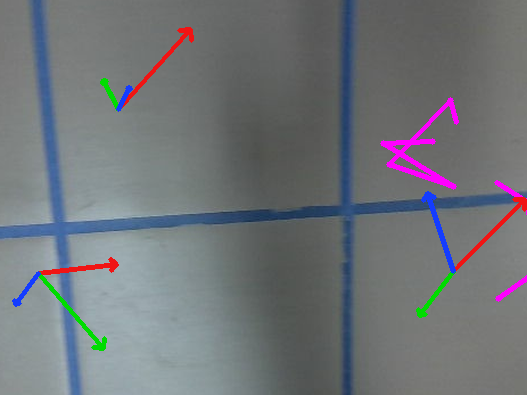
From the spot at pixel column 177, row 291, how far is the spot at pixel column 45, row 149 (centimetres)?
15.7 cm
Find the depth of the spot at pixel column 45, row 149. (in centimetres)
41.7 cm
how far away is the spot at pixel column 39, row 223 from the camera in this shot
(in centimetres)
42.3 cm
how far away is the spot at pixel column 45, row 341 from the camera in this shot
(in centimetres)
43.6 cm
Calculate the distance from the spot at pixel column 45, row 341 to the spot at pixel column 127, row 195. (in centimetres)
14.4 cm
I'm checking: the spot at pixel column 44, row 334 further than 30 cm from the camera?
yes
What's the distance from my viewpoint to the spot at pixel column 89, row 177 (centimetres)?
42.4 cm
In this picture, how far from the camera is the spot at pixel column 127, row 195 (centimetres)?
43.0 cm
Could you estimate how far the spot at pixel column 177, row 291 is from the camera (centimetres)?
44.5 cm
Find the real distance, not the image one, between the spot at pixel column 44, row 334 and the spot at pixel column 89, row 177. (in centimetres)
14.0 cm
